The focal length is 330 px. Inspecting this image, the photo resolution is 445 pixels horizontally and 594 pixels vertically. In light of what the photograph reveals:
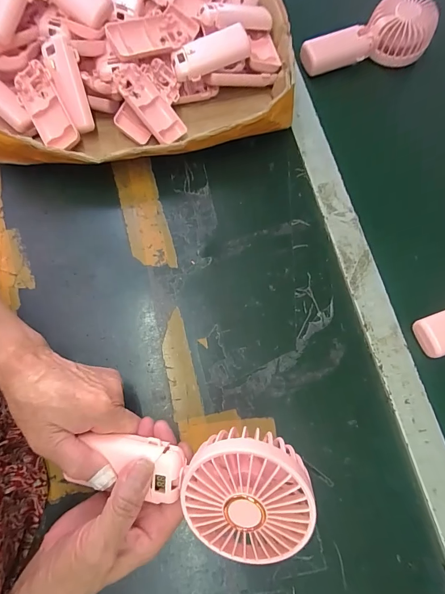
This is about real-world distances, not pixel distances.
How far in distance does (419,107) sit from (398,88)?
0.161ft

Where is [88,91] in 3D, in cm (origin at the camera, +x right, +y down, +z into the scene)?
(-16.3, -24.2, 41.4)

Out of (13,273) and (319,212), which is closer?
(13,273)

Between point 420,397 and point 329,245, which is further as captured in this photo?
point 329,245

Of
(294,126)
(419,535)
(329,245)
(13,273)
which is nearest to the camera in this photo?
(419,535)

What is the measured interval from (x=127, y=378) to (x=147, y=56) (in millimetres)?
382

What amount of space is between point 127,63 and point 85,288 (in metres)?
0.269

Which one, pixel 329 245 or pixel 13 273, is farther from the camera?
pixel 329 245

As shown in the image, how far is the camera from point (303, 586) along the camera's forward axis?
29.3 cm

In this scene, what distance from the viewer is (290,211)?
0.437 metres

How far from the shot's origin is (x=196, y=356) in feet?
1.181

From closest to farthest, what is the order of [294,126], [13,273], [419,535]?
[419,535] < [13,273] < [294,126]

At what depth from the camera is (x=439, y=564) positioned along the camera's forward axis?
1.033 feet

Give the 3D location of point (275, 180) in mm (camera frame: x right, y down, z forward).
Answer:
(65, -145, 452)

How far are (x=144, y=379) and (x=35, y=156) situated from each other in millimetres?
282

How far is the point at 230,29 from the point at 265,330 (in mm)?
366

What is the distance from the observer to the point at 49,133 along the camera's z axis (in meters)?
0.405

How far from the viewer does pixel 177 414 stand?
33.4 centimetres

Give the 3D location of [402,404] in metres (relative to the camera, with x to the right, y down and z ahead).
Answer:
(0.190, 0.117, 0.360)

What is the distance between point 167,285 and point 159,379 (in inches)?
4.28

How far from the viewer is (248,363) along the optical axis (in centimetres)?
36.4

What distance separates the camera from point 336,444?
1.129 ft

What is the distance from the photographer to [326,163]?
1.523 ft
